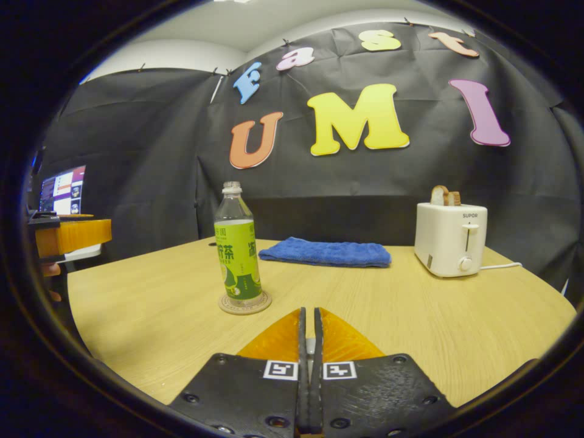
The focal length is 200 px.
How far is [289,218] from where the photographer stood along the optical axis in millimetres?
846

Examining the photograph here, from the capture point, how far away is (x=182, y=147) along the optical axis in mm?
1143

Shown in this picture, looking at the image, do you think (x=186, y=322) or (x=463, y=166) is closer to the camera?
(x=186, y=322)

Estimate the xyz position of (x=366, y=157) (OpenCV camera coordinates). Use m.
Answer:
(0.254, -0.249, 0.636)

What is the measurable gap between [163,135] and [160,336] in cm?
139.9

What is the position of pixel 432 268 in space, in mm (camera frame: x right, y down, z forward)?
(303, 115, 343)

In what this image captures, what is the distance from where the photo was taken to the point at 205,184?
117.3 centimetres

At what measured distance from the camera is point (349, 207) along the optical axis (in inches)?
27.37

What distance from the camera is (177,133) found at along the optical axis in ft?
3.650

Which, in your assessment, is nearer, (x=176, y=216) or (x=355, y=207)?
(x=355, y=207)

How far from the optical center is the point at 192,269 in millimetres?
497

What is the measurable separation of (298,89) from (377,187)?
67.2cm

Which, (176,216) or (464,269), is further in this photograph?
(176,216)

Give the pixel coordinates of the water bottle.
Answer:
(238, 243)

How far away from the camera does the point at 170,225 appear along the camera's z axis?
1101 millimetres

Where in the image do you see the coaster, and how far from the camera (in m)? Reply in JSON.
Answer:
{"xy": [245, 303], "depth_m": 0.284}

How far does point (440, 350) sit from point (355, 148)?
2.303ft

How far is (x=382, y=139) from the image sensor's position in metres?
0.590

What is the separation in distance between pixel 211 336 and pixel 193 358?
5.1 centimetres
